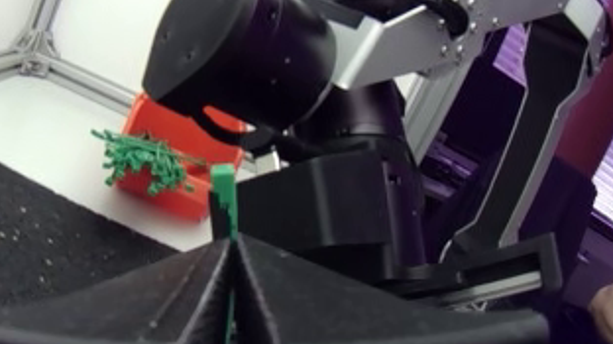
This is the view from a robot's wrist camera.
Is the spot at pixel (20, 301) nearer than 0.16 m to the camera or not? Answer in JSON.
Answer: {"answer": false}
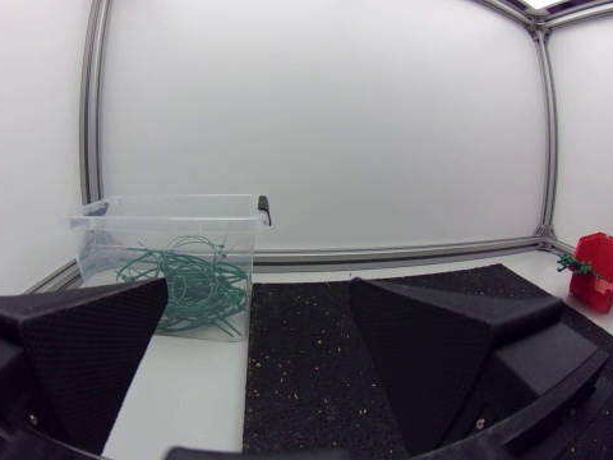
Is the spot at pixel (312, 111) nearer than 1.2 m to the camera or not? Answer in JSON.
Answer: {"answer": true}
